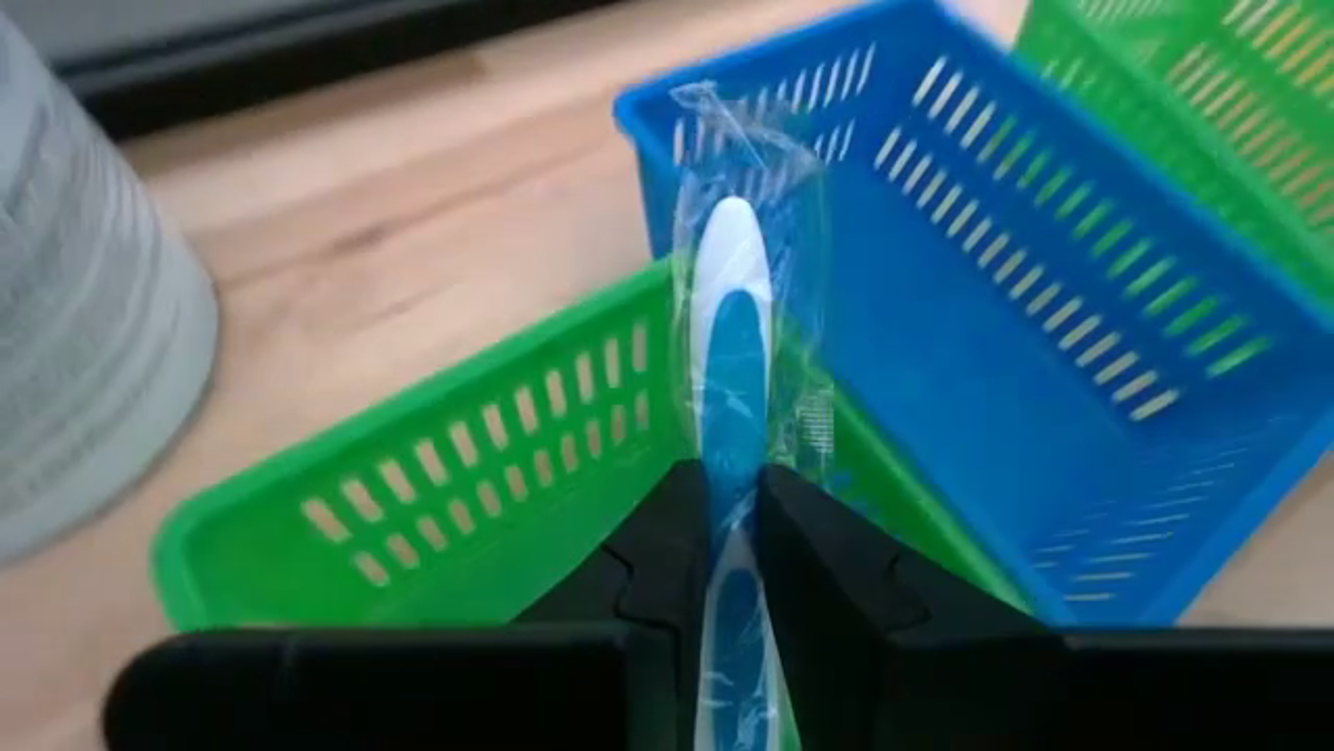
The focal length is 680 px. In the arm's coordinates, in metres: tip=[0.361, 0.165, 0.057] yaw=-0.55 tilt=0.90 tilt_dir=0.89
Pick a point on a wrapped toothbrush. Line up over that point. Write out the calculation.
Wrapped toothbrush: at (728, 357)
Spot straight below the gripper: (676, 592)
Error right in the picture ~ -0.003 m
Error up in the picture ~ 0.019 m
Picture right, in the arm's axes = (cos(yaw), sin(yaw)) = (cos(-0.55), sin(-0.55)) = (0.853, -0.523)
Picture up, in the arm's axes = (-sin(yaw), cos(yaw)) = (0.523, 0.853)
Move = error right * picture right + error up * picture up = -0.003 * (0.853, -0.523) + 0.019 * (0.523, 0.853) = (0.007, 0.018) m
Target = tip + move = (0.361, 0.165) + (0.007, 0.018) = (0.368, 0.183) m
Distance to move = sqrt(0.007**2 + 0.018**2) = 0.019 m
Lined up before moving (within 0.02 m)? 0.019 < 0.02, so yes
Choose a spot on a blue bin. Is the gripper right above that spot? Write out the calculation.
Blue bin: at (1084, 418)
Spot straight below the gripper: (676, 592)
Error right in the picture ~ 0.120 m
Error up in the picture ~ 0.053 m
Picture right, in the arm's axes = (cos(yaw), sin(yaw)) = (cos(-0.55), sin(-0.55)) = (0.853, -0.523)
Picture up, in the arm's axes = (-sin(yaw), cos(yaw)) = (0.523, 0.853)
Move = error right * picture right + error up * picture up = 0.120 * (0.853, -0.523) + 0.053 * (0.523, 0.853) = (0.130, -0.018) m
Target = tip + move = (0.361, 0.165) + (0.130, -0.018) = (0.491, 0.147) m
Distance to move = sqrt(0.130**2 + (-0.018)**2) = 0.131 m
Lined up (within 0.02 m)? 0.131 >= 0.02, so no
